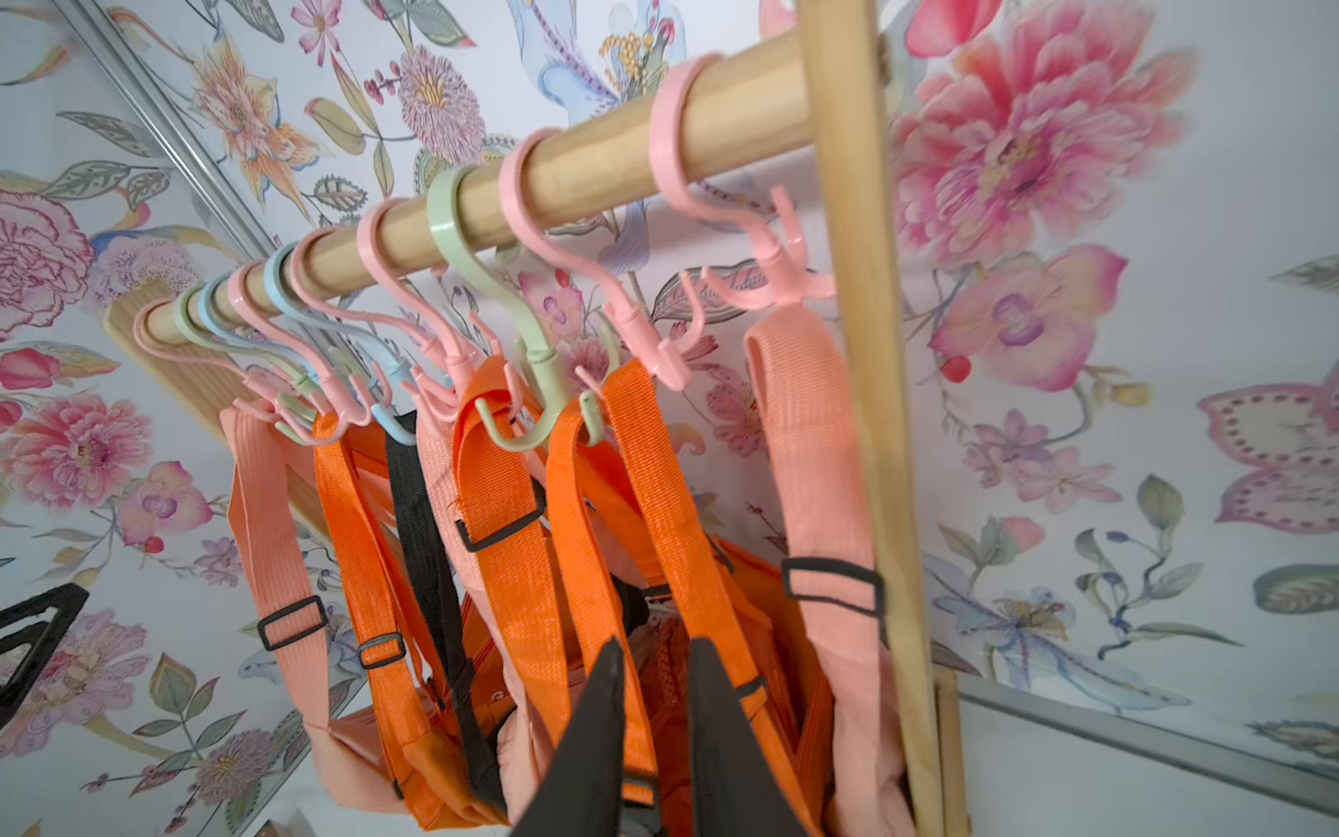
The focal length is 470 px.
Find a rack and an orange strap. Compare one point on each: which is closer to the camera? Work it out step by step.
Rack: pixel (792, 94), depth ≈ 12.8 cm
Orange strap: pixel (634, 411), depth ≈ 22.2 cm
Depths: 12.8 < 22.2
Closer: rack
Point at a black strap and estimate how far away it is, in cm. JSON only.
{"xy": [420, 538], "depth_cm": 33.8}
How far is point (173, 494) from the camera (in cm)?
64.1
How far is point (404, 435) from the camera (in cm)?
29.6
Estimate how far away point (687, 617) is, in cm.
23.8
